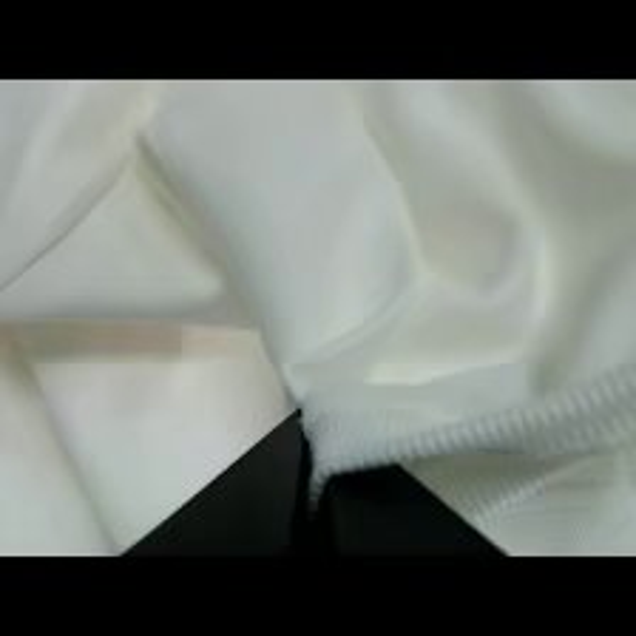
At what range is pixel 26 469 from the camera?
22.0 centimetres

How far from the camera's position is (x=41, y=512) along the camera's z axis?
0.713ft
